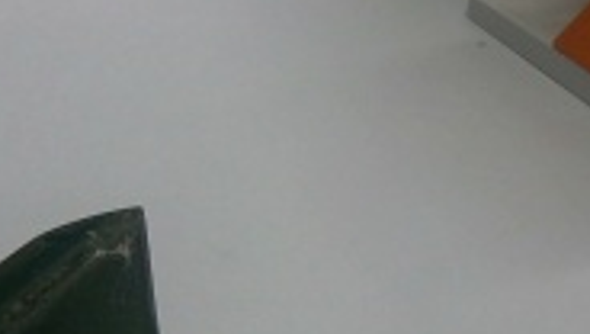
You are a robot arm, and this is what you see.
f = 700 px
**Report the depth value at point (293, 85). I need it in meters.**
Around 0.291 m.

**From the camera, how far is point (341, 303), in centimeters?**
Around 18.3 cm.

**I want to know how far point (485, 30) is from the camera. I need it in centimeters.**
Around 33.9 cm.

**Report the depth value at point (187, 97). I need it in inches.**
Around 11.2 in.

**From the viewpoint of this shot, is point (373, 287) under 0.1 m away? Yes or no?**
No.

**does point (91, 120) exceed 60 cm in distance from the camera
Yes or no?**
No.

